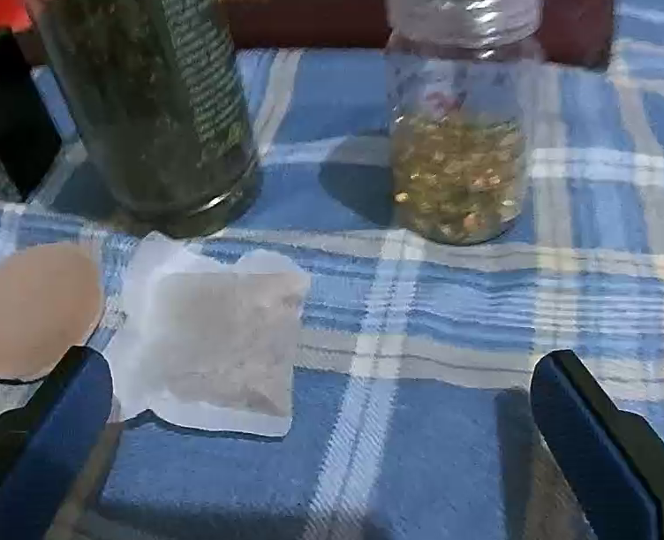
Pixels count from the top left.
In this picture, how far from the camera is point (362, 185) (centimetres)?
Roughly 18.5 cm
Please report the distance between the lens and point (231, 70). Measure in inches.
Roughly 6.2 in
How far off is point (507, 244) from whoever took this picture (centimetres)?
Roughly 16.0 cm
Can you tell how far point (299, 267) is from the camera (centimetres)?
Roughly 16.0 cm
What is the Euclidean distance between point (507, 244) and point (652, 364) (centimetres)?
Roughly 5.8 cm
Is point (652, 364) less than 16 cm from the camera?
Yes
